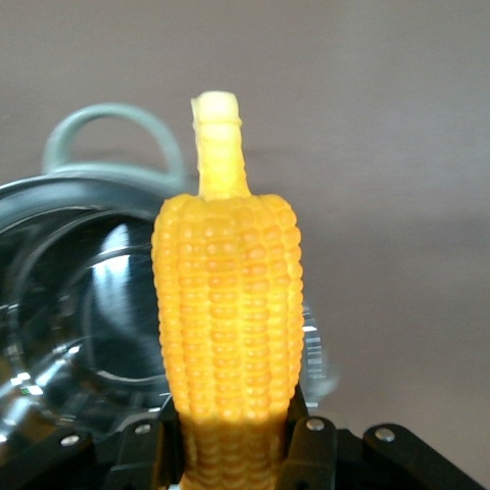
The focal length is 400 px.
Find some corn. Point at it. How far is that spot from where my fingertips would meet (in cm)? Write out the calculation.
Where the fingertips would meet: at (239, 390), depth ≈ 16.4 cm
Corn: at (226, 242), depth ≈ 10.7 cm
Forward = object depth − fingertip depth = 10.7 − 16.4 = -5.7 cm
Right of the fingertips ≈ 0.0 cm
Down from the fingertips ≈ -6.1 cm
Straight-line distance = √(forward² + right² + down²) = √((-5.7)² + 0.0² + (-6.1)²) = 8.3 cm
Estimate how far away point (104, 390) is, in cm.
33.8
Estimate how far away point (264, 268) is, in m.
0.110
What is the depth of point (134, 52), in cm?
31.5
